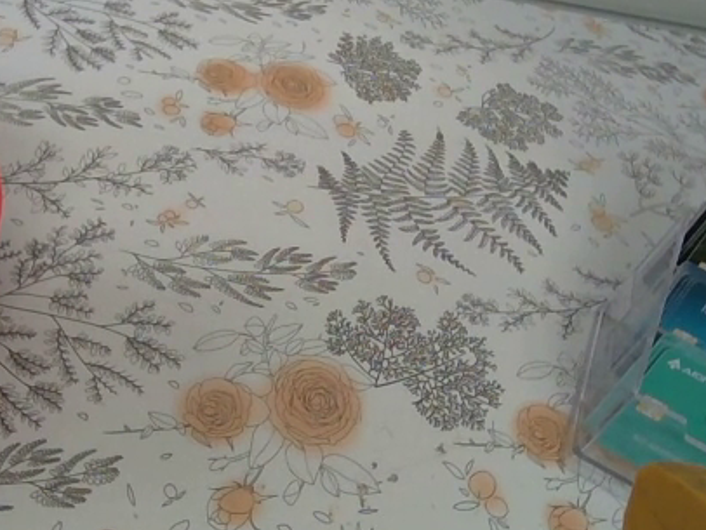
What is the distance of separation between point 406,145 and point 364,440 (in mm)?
180

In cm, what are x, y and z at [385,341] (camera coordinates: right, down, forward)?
(1.4, 3.5, 32.0)

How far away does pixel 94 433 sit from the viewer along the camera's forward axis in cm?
25.8

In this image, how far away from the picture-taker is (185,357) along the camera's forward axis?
0.286 metres

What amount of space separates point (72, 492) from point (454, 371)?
173mm

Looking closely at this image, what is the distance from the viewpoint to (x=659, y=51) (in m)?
0.531

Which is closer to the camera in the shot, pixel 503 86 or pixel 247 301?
pixel 247 301

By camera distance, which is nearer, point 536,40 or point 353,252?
point 353,252

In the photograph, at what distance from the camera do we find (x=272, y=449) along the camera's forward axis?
276 millimetres

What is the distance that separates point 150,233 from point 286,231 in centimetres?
6.6

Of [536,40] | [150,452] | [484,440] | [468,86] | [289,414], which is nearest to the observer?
[150,452]

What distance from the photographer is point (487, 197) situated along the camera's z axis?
0.392 m

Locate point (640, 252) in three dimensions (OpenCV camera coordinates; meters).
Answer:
(0.161, -0.007, 0.403)

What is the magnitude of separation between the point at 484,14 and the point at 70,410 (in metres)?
0.390

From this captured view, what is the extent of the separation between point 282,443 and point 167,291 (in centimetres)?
8.4

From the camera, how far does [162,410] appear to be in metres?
0.271

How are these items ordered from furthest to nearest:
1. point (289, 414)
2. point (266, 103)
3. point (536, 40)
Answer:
point (536, 40) → point (266, 103) → point (289, 414)

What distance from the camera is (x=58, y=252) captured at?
294 mm

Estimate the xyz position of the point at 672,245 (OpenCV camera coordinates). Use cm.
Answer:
(14.5, -0.9, 32.8)

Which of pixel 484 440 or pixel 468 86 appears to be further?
pixel 468 86

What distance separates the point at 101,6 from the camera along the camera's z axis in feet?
1.278

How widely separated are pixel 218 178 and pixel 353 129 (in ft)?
0.295

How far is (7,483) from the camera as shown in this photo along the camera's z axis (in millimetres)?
238
